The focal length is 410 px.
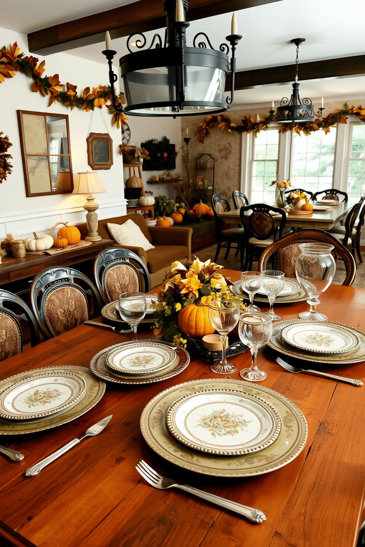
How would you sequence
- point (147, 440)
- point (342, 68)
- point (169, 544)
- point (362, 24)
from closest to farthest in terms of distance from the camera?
point (169, 544), point (147, 440), point (362, 24), point (342, 68)

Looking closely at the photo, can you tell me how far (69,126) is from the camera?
4.14 metres

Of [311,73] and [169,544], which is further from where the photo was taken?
[311,73]

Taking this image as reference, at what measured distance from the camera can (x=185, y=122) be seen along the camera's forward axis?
8.12 meters

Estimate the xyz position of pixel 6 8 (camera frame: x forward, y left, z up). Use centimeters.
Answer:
(297, 127, 192)

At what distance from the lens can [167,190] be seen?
312 inches

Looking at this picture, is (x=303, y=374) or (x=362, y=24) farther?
(x=362, y=24)

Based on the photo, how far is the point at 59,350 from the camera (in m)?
1.47

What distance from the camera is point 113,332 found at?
1610 millimetres

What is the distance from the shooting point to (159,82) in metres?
1.11

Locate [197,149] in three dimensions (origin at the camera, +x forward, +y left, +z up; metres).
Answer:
(8.24, -0.30, 2.48)

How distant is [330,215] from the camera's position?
16.6 ft

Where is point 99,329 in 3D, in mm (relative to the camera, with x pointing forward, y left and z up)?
(1652, 332, -227)

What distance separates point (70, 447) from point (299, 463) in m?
0.50

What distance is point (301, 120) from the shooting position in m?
4.38

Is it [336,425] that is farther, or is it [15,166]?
[15,166]

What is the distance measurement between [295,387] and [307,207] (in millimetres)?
4470

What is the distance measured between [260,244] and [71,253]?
7.93 ft

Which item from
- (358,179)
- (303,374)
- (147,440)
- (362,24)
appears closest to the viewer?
(147,440)

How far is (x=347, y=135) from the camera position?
6.93 meters

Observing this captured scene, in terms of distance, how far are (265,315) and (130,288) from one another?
4.08ft

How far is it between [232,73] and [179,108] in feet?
0.74

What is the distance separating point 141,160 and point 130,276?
419 cm
